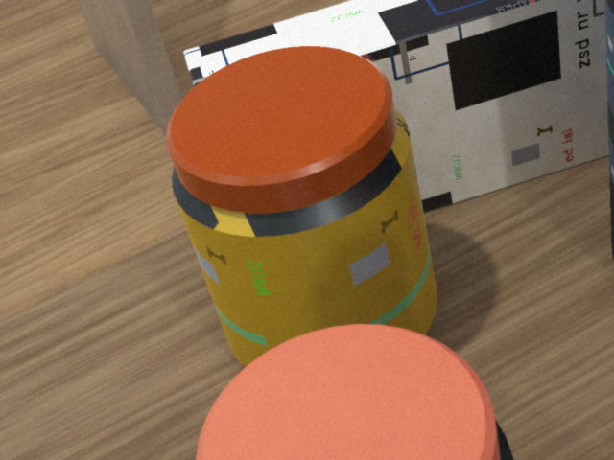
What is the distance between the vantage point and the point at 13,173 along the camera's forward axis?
1820 mm

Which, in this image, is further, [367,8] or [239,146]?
[367,8]

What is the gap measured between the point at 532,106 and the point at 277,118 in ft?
0.43

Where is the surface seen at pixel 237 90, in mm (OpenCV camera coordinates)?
(-24, -47, 368)

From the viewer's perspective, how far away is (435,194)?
1.475 ft

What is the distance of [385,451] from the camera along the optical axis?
0.23 m

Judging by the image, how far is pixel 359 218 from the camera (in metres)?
0.34

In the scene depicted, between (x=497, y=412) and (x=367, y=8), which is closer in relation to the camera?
(x=497, y=412)

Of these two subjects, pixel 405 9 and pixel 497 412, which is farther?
pixel 405 9

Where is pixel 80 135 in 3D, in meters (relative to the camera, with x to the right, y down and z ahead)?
(-0.390, -0.162, 1.868)

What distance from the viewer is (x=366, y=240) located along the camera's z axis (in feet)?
1.14

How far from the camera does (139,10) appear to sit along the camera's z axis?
1.62 m

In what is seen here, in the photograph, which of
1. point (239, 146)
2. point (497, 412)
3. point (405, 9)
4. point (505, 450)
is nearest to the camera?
point (505, 450)

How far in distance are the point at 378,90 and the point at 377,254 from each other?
0.175 feet

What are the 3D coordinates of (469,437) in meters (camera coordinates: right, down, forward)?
(0.034, 0.044, 0.229)

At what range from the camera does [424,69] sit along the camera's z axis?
41.1 centimetres

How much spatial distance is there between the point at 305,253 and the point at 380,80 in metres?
0.06

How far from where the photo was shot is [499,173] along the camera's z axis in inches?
17.75

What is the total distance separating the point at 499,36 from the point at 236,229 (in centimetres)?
13.7

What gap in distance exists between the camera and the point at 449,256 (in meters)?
0.43

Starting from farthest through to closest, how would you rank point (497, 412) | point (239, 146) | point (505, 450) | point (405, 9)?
1. point (405, 9)
2. point (497, 412)
3. point (239, 146)
4. point (505, 450)

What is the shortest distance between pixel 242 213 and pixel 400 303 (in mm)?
69

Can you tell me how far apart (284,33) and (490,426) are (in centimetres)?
22.9
